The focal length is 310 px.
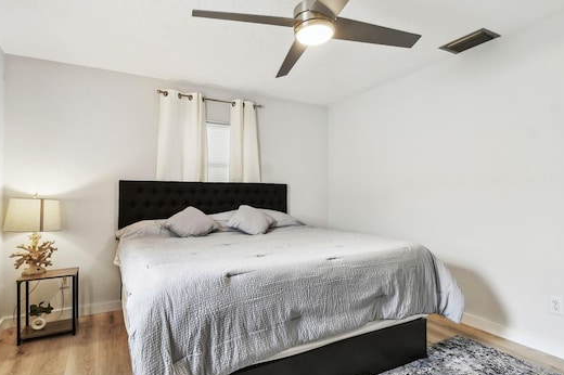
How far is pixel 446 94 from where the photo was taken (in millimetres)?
3059

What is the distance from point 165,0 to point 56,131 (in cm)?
177

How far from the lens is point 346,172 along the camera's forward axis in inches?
168

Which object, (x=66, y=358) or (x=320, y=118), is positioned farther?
(x=320, y=118)

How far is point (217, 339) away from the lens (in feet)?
4.52

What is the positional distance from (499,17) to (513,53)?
15.3 inches

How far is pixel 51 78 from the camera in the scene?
2818mm

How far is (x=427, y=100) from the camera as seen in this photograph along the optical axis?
322cm

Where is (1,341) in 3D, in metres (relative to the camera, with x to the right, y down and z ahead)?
(-2.21, 1.22, 2.30)

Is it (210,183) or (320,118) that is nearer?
(210,183)

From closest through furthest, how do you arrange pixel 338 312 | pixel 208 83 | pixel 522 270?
pixel 338 312 → pixel 522 270 → pixel 208 83

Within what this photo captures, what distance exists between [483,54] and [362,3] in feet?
4.58

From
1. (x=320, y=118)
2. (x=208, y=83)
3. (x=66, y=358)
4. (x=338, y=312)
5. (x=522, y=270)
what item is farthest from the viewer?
(x=320, y=118)

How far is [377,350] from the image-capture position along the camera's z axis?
76.9 inches

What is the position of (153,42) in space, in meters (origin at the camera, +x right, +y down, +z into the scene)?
(-1.09, -1.22, 2.53)

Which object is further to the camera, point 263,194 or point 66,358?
point 263,194

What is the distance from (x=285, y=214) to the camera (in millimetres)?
3899

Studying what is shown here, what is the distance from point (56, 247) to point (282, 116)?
2983 millimetres

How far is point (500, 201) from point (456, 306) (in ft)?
3.46

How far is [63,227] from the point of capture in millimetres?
2825

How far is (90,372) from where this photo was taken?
6.27ft

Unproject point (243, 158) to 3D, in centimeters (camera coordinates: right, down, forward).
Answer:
(-49, -36, 384)

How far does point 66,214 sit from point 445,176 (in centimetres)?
368
